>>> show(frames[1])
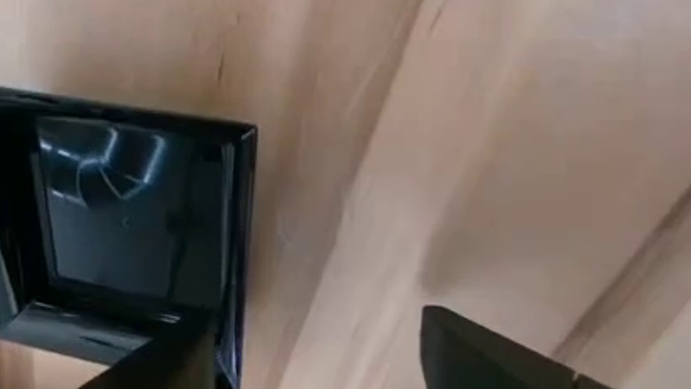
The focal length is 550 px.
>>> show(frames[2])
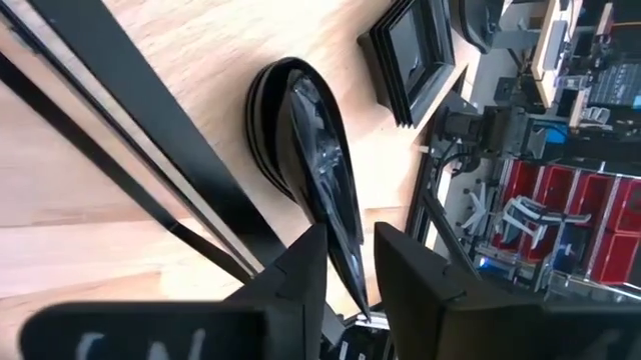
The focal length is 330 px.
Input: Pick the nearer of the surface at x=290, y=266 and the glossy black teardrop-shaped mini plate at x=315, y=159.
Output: The surface at x=290, y=266.
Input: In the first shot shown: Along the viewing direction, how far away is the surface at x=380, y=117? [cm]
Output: ~10.2 centimeters.
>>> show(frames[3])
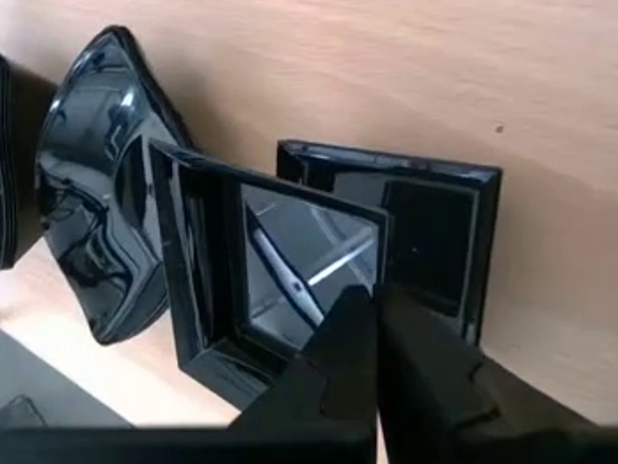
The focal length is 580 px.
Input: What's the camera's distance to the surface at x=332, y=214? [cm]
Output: ~11.5 centimeters.
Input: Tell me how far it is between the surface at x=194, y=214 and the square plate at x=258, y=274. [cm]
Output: ~2.1 centimeters.
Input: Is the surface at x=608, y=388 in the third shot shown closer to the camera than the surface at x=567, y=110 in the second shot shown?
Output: Yes.
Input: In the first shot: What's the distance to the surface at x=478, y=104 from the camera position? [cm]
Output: ~9.9 centimeters.
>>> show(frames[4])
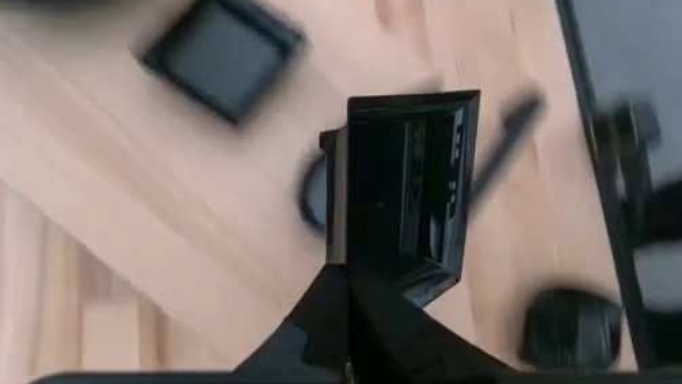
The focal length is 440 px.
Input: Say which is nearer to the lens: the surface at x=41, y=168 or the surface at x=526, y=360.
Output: The surface at x=41, y=168.
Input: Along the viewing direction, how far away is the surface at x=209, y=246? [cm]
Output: ~21.2 centimeters.
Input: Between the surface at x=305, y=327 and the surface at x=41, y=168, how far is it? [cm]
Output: ~19.7 centimeters.
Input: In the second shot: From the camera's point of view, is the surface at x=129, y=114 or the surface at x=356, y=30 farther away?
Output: The surface at x=356, y=30.
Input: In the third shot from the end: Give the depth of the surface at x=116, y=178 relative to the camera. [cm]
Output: ~23.7 centimeters.
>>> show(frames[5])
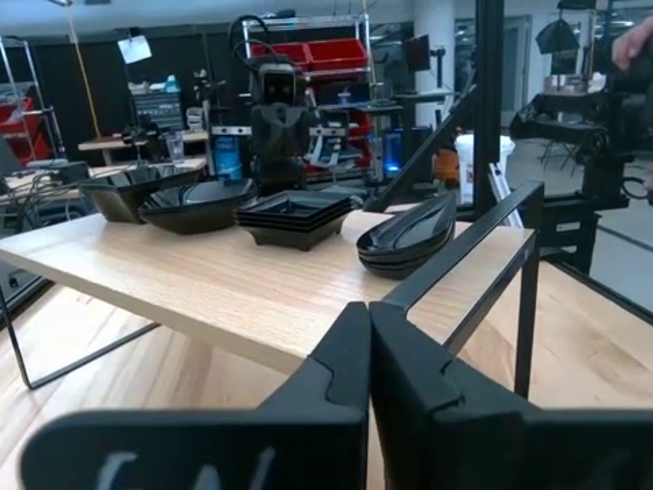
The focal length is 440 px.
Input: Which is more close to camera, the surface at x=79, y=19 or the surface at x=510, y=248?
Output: The surface at x=510, y=248.
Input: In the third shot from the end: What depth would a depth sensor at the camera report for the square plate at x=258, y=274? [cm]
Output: ~13.6 centimeters.
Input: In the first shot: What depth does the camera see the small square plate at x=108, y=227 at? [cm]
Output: ~10.7 centimeters.
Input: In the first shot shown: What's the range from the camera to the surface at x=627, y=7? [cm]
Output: ~9.1 centimeters.
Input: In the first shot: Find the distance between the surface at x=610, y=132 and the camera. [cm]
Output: ~9.9 centimeters.
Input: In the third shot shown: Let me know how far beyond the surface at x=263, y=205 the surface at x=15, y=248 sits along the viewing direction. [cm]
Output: ~10.4 centimeters.
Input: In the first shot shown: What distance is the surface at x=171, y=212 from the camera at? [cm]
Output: ~10.4 centimeters.
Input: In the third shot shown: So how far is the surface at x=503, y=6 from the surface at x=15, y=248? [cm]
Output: ~19.9 centimeters.
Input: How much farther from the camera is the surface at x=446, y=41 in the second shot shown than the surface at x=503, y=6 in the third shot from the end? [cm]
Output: 6.7 centimeters.
